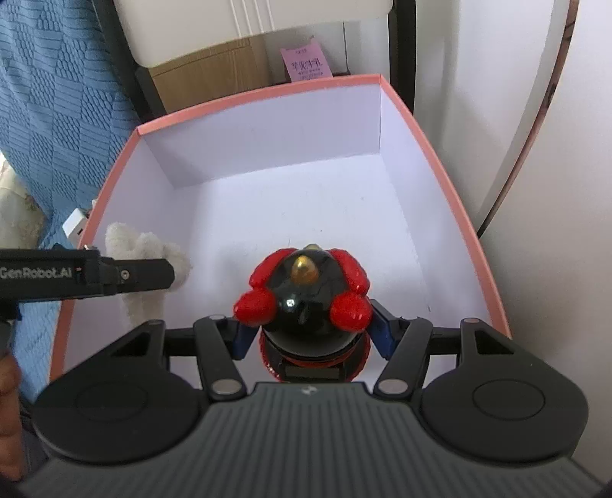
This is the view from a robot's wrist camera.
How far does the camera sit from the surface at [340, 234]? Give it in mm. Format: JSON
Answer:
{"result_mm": 276}
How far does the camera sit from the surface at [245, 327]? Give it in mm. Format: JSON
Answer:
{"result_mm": 101}
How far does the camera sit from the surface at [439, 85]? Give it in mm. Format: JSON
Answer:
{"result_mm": 299}
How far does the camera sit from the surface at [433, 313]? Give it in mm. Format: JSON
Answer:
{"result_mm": 219}
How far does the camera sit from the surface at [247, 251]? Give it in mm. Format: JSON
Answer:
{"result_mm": 280}
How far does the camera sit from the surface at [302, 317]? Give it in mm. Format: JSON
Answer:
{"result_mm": 101}
